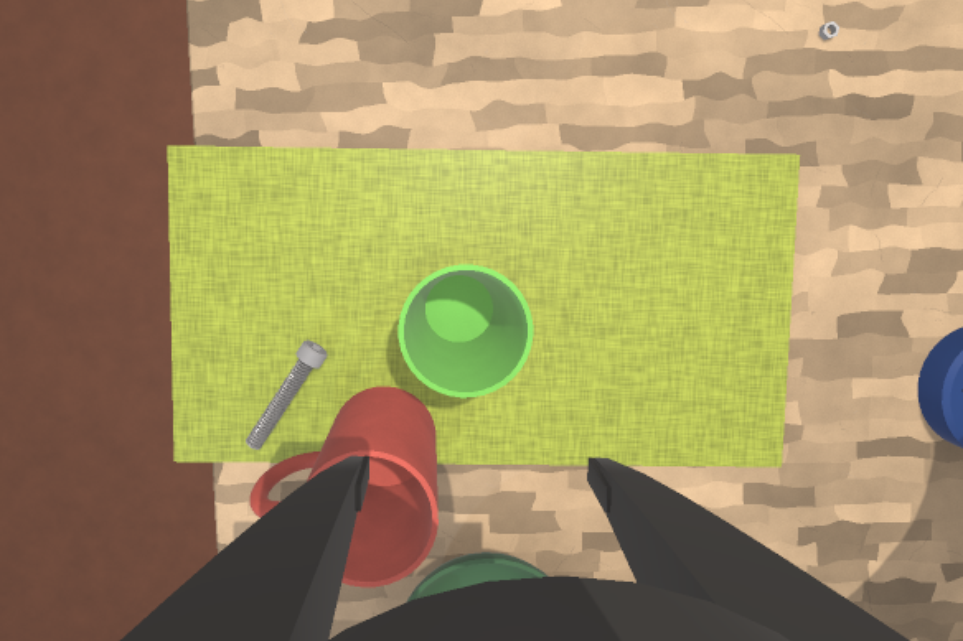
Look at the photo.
- Wrist-cam up/down from the gripper's centerline toward the mug at [391, 493]: down
- the nut forward separation from fingertips along the gripper's pointing direction: 250 mm
- Image vertical correction to aim the jaws at point [754, 119]: up
